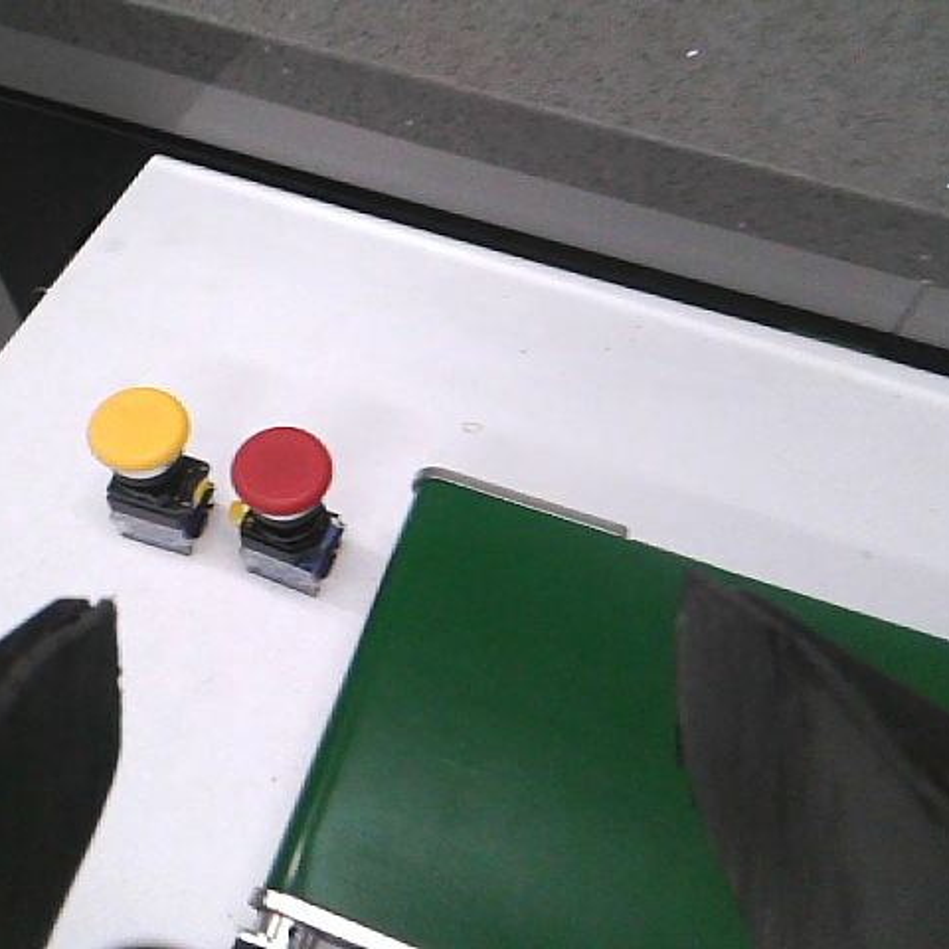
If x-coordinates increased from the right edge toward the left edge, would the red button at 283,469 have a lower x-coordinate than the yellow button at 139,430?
yes

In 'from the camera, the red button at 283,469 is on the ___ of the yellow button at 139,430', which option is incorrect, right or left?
left

